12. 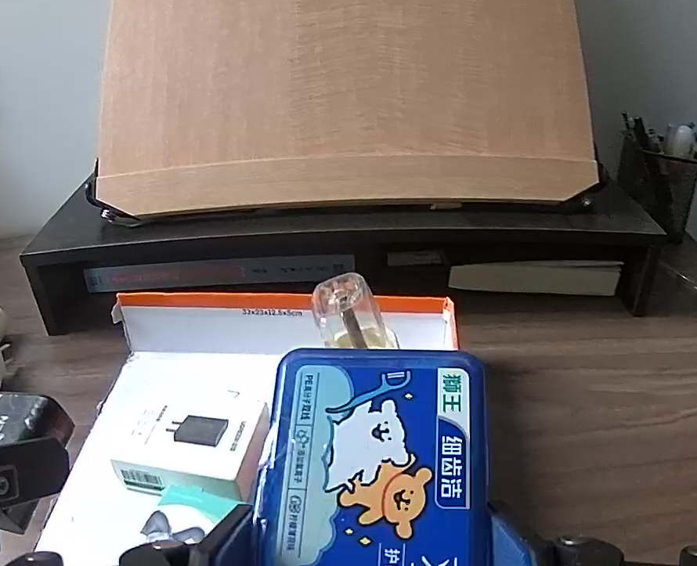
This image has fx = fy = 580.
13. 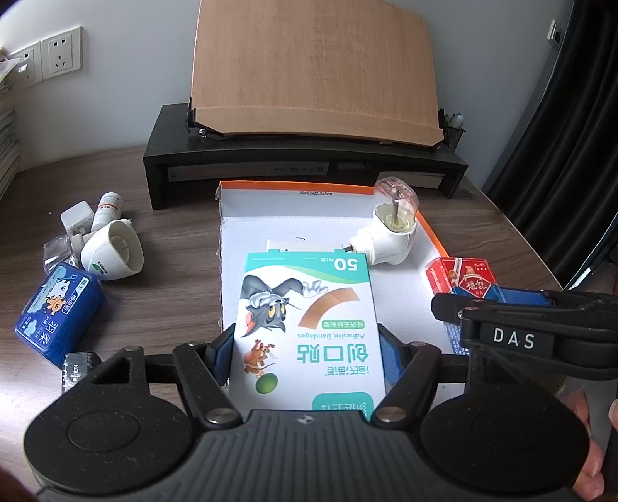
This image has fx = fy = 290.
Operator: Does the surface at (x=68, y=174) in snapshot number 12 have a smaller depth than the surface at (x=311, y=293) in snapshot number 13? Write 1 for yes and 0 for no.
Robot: 0
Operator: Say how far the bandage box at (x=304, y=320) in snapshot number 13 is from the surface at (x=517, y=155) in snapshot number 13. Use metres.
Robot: 0.881 m
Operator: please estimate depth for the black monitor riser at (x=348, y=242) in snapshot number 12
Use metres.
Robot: 0.394 m
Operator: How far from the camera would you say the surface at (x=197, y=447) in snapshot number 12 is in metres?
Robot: 0.286 m
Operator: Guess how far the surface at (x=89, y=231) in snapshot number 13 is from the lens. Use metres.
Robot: 0.254 m
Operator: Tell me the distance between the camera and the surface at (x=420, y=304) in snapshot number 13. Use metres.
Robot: 0.285 m
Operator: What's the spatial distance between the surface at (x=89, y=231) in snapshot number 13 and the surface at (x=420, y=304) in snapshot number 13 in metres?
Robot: 0.373 m
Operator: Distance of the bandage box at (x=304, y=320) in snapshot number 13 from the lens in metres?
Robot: 0.129 m
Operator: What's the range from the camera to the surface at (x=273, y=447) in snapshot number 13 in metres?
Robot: 0.050 m
